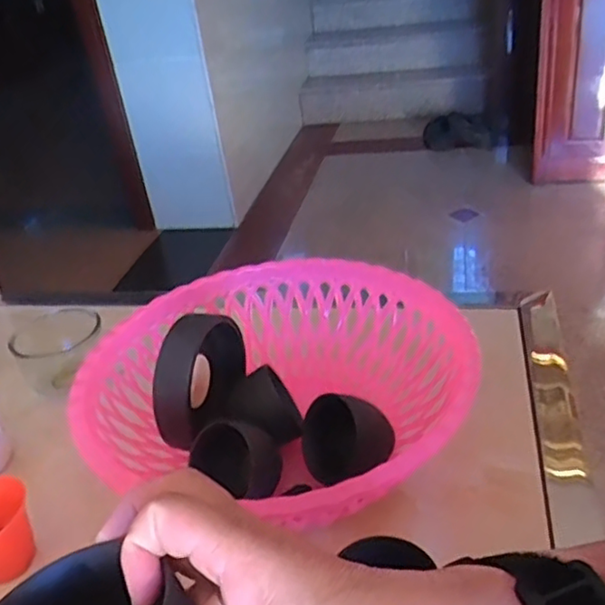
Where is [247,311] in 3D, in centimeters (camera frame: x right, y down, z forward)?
(-4.7, 0.7, 54.6)

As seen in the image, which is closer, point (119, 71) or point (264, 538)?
point (264, 538)

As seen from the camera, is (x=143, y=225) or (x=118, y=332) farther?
(x=143, y=225)

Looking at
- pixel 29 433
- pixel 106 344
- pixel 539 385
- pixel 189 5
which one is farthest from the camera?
pixel 189 5

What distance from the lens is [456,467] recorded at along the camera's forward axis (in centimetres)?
44.5

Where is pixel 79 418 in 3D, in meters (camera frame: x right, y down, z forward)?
(-0.137, 0.072, 0.395)

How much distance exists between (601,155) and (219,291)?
6.943ft

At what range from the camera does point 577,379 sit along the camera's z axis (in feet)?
4.689

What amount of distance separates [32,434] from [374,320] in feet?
0.964

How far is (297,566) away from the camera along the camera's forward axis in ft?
0.760

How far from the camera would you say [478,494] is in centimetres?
41.9

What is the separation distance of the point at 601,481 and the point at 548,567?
1.084 meters

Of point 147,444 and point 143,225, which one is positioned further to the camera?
point 143,225

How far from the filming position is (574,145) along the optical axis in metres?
2.282

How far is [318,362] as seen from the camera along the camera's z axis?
0.533 m

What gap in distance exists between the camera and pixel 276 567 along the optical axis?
0.229 m

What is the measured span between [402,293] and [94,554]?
0.300 meters

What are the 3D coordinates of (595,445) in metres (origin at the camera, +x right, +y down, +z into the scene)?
(0.583, 0.284, 1.278)

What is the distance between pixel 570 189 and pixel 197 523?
226.0 cm

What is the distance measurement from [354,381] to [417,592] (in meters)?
0.278

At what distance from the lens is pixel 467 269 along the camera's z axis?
1942mm

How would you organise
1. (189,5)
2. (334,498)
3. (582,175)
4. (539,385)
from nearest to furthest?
(334,498), (539,385), (189,5), (582,175)

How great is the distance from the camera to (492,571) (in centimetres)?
25.9
